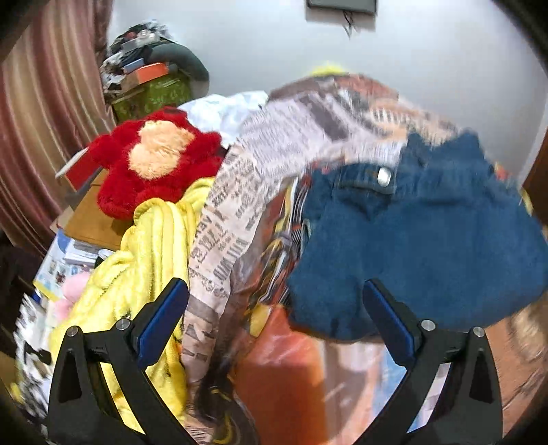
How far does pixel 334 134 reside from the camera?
397mm

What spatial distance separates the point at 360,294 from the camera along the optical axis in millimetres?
164

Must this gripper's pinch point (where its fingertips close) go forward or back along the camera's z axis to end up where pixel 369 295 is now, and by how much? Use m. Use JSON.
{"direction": "back", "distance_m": 0.035}

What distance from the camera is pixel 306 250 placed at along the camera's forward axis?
0.618 ft

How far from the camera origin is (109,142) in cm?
30.3

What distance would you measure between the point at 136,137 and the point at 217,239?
29.6 cm

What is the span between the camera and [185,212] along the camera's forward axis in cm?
26.5

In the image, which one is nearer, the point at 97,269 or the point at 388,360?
the point at 388,360

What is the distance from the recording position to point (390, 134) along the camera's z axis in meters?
0.379

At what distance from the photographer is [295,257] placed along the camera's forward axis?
0.756ft

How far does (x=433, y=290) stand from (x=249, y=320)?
192 millimetres

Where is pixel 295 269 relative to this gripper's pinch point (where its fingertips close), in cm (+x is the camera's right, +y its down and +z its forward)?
(1.8, 0.7, 4.5)

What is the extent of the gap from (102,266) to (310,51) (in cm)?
141.6

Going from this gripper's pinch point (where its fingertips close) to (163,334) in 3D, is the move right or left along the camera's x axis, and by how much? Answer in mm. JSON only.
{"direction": "left", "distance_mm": 48}

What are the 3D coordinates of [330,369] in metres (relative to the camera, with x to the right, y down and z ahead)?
(0.051, 0.135, 0.150)

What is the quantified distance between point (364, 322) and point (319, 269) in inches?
2.51

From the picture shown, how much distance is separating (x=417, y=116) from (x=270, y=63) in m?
1.071

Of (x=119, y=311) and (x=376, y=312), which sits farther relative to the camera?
(x=119, y=311)

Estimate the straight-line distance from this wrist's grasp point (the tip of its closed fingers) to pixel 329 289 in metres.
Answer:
0.065

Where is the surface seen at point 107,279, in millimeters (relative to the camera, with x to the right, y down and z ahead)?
(-202, 72, 186)

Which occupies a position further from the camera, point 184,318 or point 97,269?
point 97,269

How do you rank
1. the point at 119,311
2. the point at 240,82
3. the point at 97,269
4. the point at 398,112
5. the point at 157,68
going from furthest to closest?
the point at 240,82 → the point at 157,68 → the point at 398,112 → the point at 97,269 → the point at 119,311

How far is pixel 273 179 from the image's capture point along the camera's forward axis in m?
0.305

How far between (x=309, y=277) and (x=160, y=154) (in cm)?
32.7

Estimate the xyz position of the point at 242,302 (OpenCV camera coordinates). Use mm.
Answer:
(-33, 84, 202)

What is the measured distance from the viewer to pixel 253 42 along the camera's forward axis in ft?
3.209

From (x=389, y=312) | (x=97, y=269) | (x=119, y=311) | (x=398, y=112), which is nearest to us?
(x=389, y=312)
